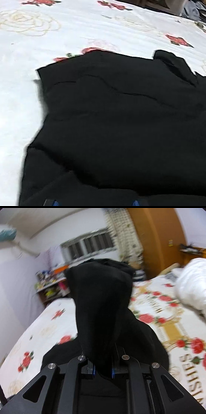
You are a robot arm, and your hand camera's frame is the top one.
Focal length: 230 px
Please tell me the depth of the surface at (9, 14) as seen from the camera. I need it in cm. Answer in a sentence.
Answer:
The distance from the camera to the surface at (9, 14) is 57.5 cm.
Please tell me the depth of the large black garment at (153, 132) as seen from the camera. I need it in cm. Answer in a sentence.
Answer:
The large black garment at (153, 132) has a depth from the camera of 25.6 cm.
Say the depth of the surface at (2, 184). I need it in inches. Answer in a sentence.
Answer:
The distance from the camera to the surface at (2, 184) is 7.9 in.
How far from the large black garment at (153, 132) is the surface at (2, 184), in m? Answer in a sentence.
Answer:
In the real scene, the surface at (2, 184) and the large black garment at (153, 132) are separated by 0.175 m, point to point.
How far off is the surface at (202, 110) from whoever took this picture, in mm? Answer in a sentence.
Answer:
The distance from the camera to the surface at (202, 110) is 337 mm.
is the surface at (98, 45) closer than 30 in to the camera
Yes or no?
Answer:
yes
